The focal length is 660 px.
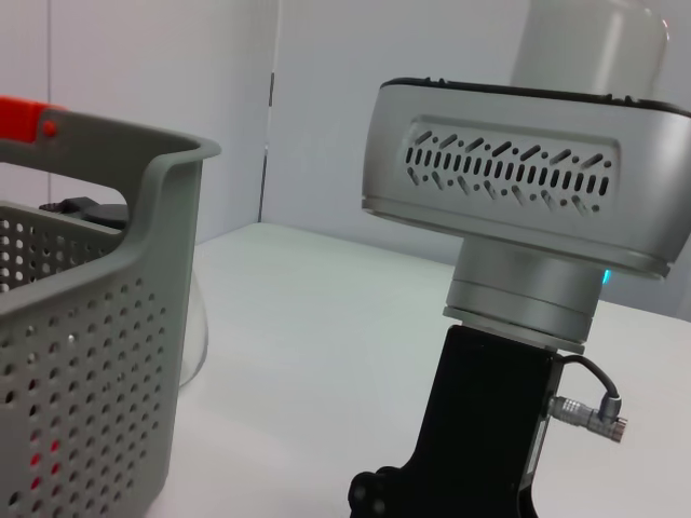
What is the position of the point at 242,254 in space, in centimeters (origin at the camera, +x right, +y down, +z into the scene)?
(-11.4, -1.1, 78.2)

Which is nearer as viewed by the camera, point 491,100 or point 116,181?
point 491,100

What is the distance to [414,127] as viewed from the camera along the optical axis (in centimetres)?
23.5

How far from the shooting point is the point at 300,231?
91.2 centimetres

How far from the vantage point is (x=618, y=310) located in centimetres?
76.7

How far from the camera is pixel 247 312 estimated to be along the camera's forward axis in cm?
61.5

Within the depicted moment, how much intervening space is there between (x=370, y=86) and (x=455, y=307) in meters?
0.642

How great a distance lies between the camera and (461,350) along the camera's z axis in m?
0.252

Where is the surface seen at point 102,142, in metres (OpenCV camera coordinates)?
(-0.128, -0.066, 0.360)

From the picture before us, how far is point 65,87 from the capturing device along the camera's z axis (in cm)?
55.7

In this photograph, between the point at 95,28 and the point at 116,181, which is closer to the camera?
the point at 116,181

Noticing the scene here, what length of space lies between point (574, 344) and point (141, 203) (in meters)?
0.175

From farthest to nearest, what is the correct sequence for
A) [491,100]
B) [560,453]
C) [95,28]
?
[95,28], [560,453], [491,100]

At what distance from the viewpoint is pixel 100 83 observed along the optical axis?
0.596 meters

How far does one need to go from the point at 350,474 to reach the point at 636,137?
272 mm

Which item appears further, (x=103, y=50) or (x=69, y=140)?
(x=103, y=50)

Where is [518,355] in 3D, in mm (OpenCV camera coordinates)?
(66, 34, 243)

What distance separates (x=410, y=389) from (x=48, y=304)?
0.337m

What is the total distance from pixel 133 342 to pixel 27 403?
0.060 m

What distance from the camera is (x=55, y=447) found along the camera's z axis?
0.250m

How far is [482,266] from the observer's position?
248mm

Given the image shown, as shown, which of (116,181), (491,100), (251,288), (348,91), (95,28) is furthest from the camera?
(348,91)

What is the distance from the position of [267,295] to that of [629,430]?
34.8 centimetres
